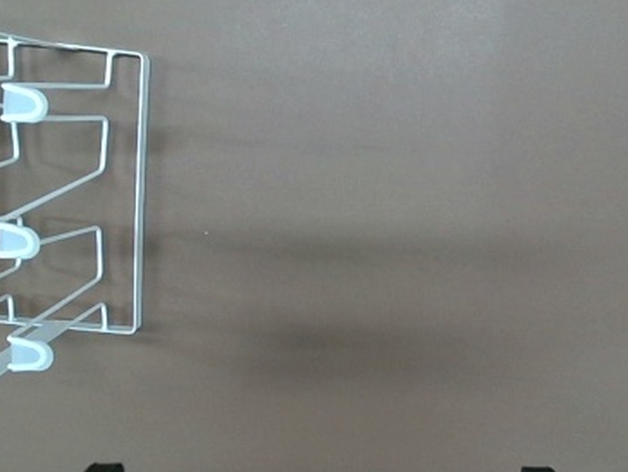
The front-to-back separation from the spot at x=23, y=366 back to the spot at x=384, y=4 is 8 centimeters.
Measured in 3D, the distance from the spot at x=384, y=4 to the spot at x=418, y=436 is 36 centimeters.
The spot at x=418, y=436 has a depth from the camera of 57 centimeters.
The distance separating the spot at x=429, y=453 and the spot at x=85, y=216 is roughly 35 centimeters.
The spot at x=429, y=453 has a depth from the camera of 57 centimeters.
